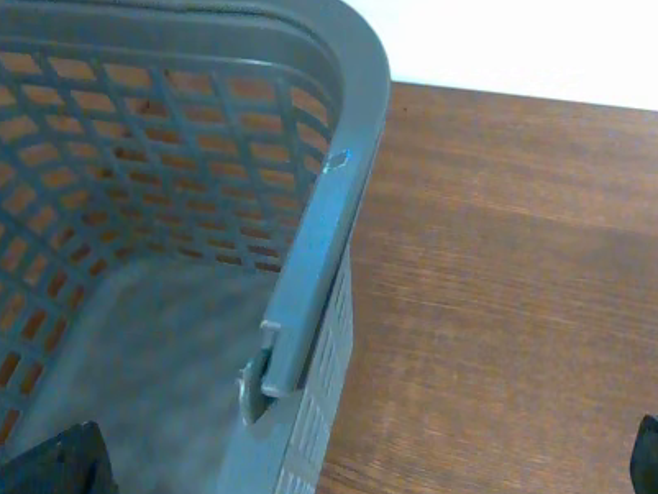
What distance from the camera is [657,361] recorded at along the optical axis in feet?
1.297

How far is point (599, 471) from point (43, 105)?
45.2cm

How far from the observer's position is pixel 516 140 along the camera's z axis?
52.7 centimetres

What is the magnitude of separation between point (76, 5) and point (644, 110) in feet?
1.664

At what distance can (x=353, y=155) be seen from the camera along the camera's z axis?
0.189m

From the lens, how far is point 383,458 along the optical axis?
397mm

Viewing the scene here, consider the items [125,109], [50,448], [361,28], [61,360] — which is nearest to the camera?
[50,448]

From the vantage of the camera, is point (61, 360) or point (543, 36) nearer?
point (61, 360)

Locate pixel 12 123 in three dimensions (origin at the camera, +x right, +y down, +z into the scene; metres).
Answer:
(-0.212, -0.082, 0.377)

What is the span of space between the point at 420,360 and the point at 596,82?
1.100ft

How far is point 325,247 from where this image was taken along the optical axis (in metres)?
0.173

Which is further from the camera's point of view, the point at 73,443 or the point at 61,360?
the point at 61,360

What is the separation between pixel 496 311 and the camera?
440 mm

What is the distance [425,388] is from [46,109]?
0.331m

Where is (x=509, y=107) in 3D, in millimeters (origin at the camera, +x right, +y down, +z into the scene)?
(190, -147, 549)

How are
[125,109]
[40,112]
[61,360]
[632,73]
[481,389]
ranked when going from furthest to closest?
[632,73]
[61,360]
[481,389]
[40,112]
[125,109]

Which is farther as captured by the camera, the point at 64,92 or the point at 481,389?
the point at 481,389

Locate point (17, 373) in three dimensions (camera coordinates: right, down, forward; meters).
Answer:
(-0.234, 0.096, 0.418)

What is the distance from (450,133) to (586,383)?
0.278 meters

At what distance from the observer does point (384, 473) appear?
1.285ft

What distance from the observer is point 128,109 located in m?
0.332

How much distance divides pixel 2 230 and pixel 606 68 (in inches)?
21.09

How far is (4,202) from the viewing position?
1.260 feet
